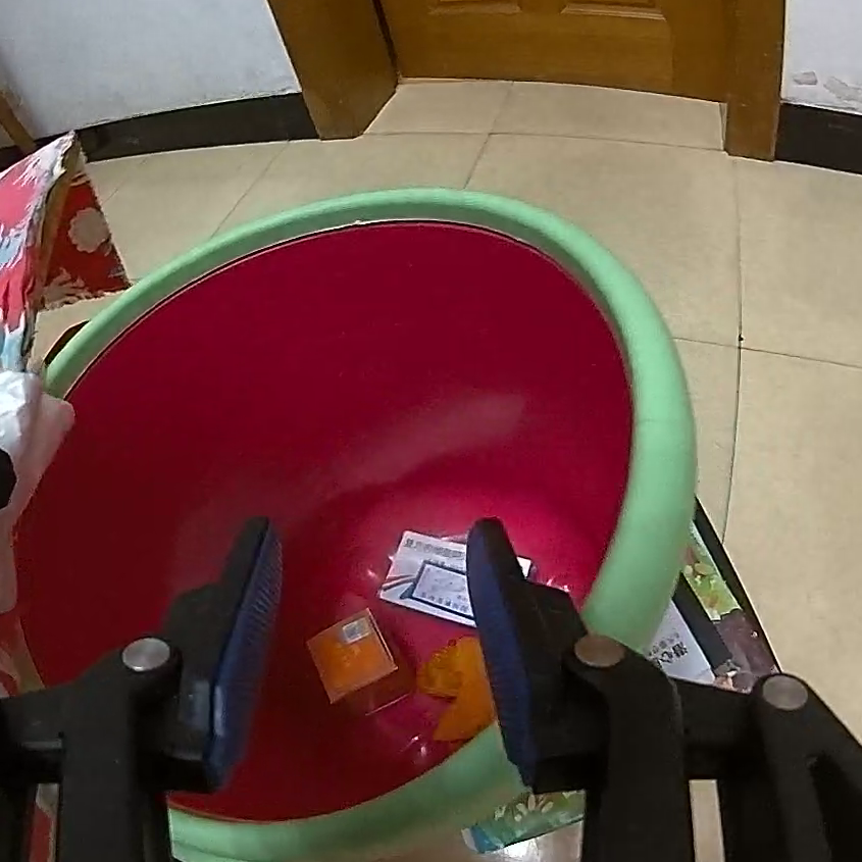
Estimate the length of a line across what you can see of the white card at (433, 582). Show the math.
Physical size: about 5.0 cm
Opposite edges: (425, 613), (447, 538)
Apparent size = sqrt((447 - 425)^2 + (613 - 538)^2) = 78 px
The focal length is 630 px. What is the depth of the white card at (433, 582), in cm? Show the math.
Depth = focal length * physical size / apparent size = 630 * 5.0 / 78 = 40.4 cm
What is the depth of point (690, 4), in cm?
98.6
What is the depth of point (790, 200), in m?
0.897
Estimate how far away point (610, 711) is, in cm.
6.5
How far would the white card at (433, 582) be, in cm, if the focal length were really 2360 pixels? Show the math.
Depth = focal length * physical size / apparent size = 2360 * 5.0 / 78 = 151.3 cm
